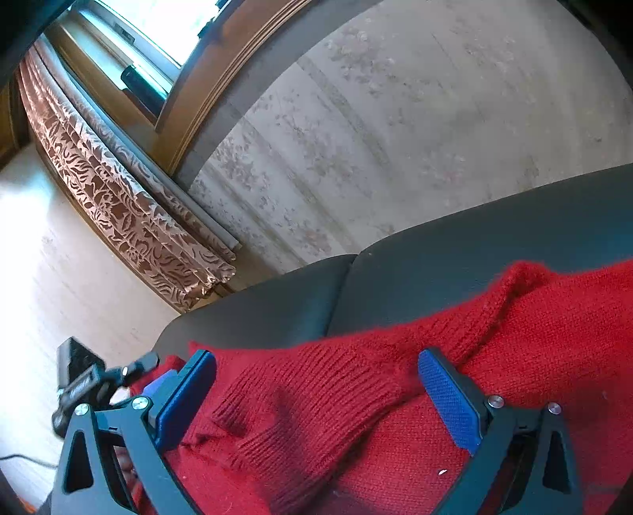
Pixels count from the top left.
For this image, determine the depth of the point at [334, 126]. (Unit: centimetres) 35.5 cm.
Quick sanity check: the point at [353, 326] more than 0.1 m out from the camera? Yes.
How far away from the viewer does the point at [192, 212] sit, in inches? 20.6 in.
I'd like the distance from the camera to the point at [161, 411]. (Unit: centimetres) 6.3 cm.
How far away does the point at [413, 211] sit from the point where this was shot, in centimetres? 43.0 cm.
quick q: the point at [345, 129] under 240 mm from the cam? No.
